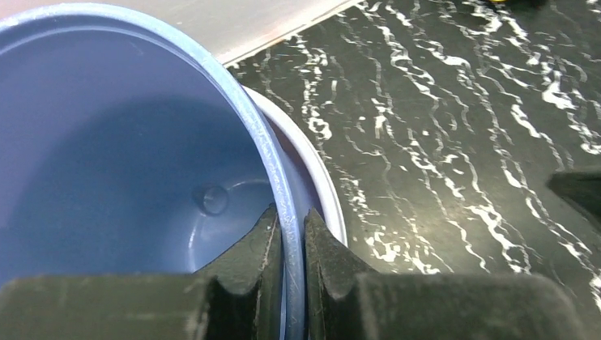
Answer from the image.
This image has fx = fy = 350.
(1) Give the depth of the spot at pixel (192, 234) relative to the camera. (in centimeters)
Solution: 28.9 cm
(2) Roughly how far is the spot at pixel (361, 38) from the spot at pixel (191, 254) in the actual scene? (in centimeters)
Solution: 42.9 cm
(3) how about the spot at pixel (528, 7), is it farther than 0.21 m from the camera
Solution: yes
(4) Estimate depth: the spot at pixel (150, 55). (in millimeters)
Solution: 190 mm
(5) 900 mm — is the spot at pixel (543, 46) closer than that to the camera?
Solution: yes
